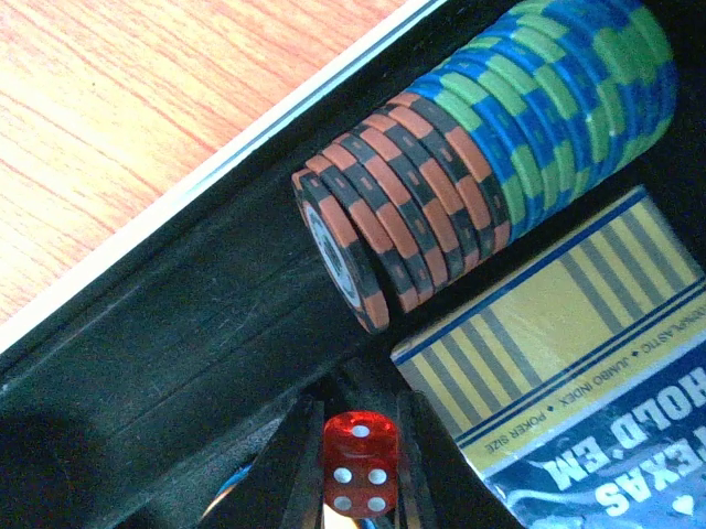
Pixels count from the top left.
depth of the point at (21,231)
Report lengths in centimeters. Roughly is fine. 13 centimeters
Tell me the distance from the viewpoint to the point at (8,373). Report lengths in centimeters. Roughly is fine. 11 centimeters
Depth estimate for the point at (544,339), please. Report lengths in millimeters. 92 millimeters
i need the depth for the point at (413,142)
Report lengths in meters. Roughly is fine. 0.08 meters
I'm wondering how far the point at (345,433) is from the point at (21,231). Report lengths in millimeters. 121 millimeters
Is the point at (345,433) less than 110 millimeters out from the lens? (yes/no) Yes
